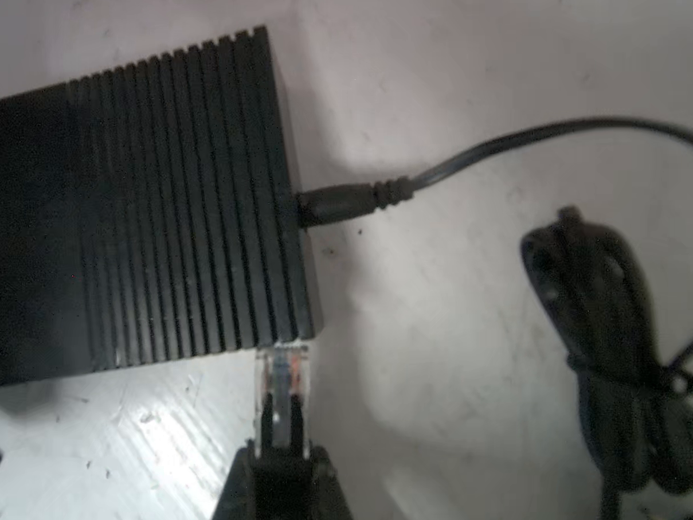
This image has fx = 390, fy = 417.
(1) From the camera, how far is the black power lead seen at x=352, y=200?
[A] 29.8 cm
[B] 16.7 cm
[C] 9.3 cm
Solution: C
(2) Where along the depth axis is the ribbed black switch box seen at x=18, y=239, counting from the camera?
[A] 8.0 cm
[B] 0.9 cm
[C] 3.9 cm
[D] 1.9 cm
Solution: A
(3) From where this photo was taken, how far away is the point at x=371, y=331?
[A] 10.6 cm
[B] 19.7 cm
[C] 36.5 cm
Solution: A
(4) i need the depth for the point at x=654, y=458
[A] 17.8 cm
[B] 9.5 cm
Solution: B
